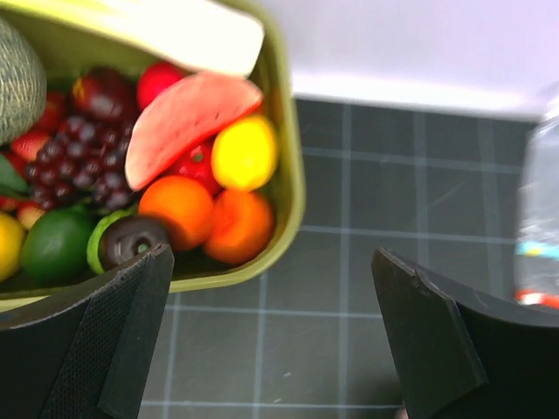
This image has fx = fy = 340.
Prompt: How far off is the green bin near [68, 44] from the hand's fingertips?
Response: 13.6 inches

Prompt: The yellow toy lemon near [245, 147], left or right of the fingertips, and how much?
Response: left by 1.1 inches

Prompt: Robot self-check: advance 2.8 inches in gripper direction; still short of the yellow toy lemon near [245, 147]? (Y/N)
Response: Y

